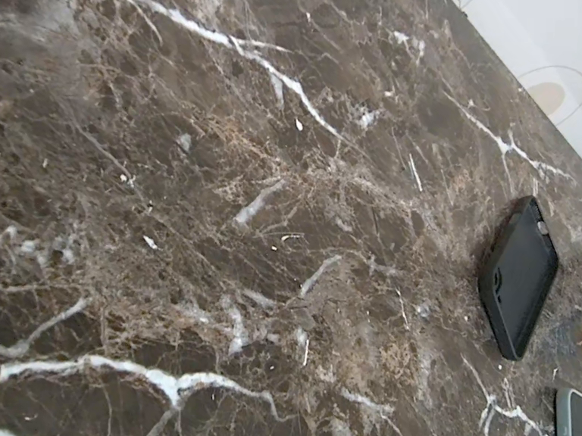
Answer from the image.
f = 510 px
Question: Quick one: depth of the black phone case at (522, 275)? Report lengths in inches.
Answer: Approx. 18.2in.

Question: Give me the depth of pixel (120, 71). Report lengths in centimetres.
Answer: Approx. 21.5cm.

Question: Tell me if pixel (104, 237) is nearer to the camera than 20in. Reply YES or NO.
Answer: YES.

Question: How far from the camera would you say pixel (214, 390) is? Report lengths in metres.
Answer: Approx. 0.223m.

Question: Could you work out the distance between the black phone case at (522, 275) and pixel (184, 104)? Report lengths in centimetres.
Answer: Approx. 34.7cm.

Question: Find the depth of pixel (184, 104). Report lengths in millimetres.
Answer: Approx. 238mm.

